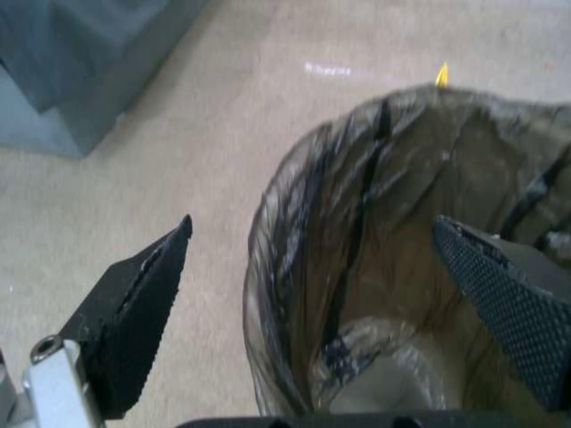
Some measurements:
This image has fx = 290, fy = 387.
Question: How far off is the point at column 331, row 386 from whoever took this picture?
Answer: About 34.6 centimeters

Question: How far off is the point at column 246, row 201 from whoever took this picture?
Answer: About 52.4 centimeters

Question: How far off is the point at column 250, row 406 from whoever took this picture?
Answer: About 35.0 centimeters

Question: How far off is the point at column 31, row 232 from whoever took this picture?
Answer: About 50.1 centimeters

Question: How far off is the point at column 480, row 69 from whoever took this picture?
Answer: About 71.8 centimeters

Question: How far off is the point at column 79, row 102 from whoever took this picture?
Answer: About 56.2 centimeters

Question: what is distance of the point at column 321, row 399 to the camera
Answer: About 34.0 centimeters

